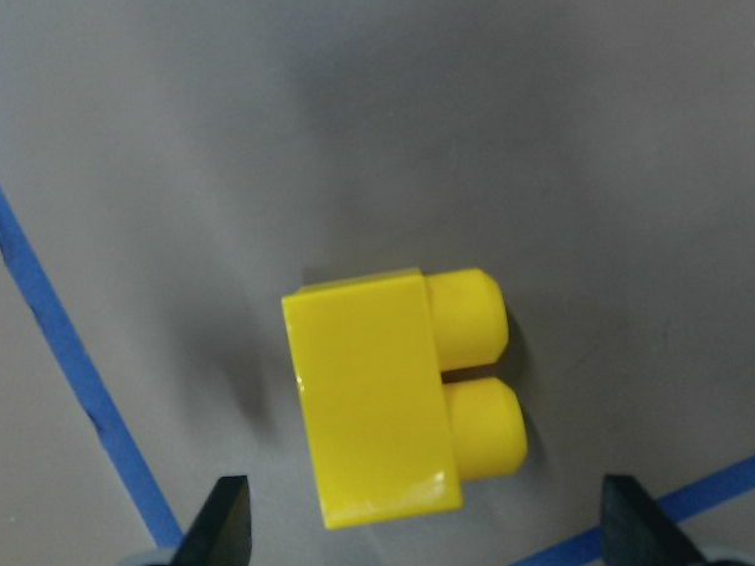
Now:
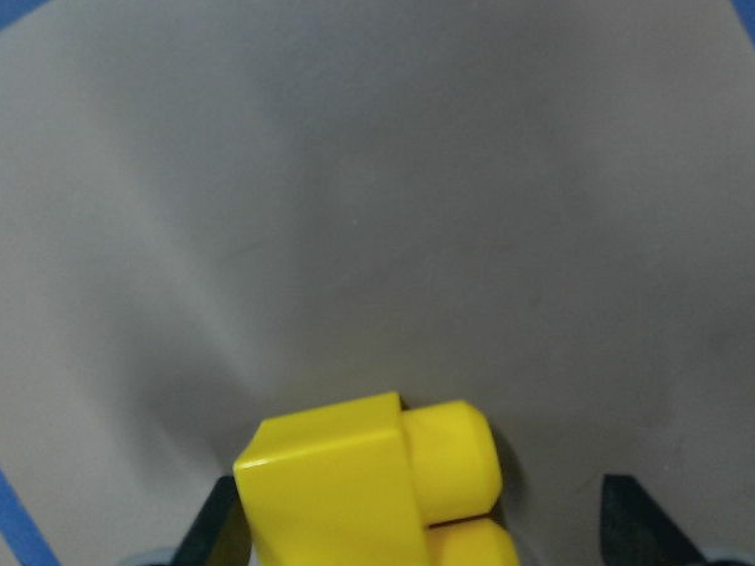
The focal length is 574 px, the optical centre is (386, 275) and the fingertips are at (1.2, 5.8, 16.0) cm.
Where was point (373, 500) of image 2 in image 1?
[398, 340]
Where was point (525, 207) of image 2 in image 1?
[541, 110]
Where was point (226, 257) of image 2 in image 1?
[256, 151]
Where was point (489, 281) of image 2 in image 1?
[506, 172]
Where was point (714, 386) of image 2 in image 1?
[699, 278]
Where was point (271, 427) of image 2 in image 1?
[310, 286]
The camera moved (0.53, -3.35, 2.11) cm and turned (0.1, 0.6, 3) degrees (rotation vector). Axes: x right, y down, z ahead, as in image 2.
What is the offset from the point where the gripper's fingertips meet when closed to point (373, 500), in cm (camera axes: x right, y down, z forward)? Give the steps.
Same point in image 1: (398, 340)
Lens distortion: small
Corrected for the turn = (398, 340) rotated by (-0.1, -0.6, -3) degrees = (395, 340)
Disparity in y = 340 - 500 = -160 px
Pixels from centre = 340 - 275 = 65 px
Depth = (focal length · move down - pixels from centre · move ahead) / disparity = (574 · (-3.35) - 65 · 2.11) / (-160) = (-1922.9 - 137.15) / (-160) = -2060.05 / (-160) = 12.9 cm
Right of the camera = (x - centre x) · depth / focal length = (373 - 386) · 12.9 / 574 = -0.3 cm
Down from the camera = (y - centre y) · depth / focal length = (500 - 275) · 12.9 / 574 = 5.1 cm
Offset = (right, down, depth) - fingertips = (-0.3, 5.1, 12.9) - (1.2, 5.8, 16.0) = (-1.5, -0.7, -3.1) cm
Between the fingers? maybe
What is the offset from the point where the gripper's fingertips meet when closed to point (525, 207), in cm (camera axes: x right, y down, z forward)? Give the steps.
Same point in image 1: (541, 110)
Lens distortion: small
Corrected for the turn = (541, 110) rotated by (-0.1, -0.6, -3) degrees = (526, 104)
Disparity in y = 104 - 207 = -103 px
Pixels from centre = 104 - 275 = -171 px
Depth = (focal length · move down - pixels from centre · move ahead) / disparity = (574 · (-3.35) - (-171) · 2.11) / (-103) = (-1922.9 - (-360.81)) / (-103) = -1562.09 / (-103) = 15.2 cm
Right of the camera = (x - centre x) · depth / focal length = (525 - 386) · 15.2 / 574 = 3.7 cm
Down from the camera = (y - centre y) · depth / focal length = (207 - 275) · 15.2 / 574 = -1.8 cm
Offset = (right, down, depth) - fingertips = (3.7, -1.8, 15.2) - (1.2, 5.8, 16.0) = (2.5, -7.6, -0.8) cm
Between the fingers? no
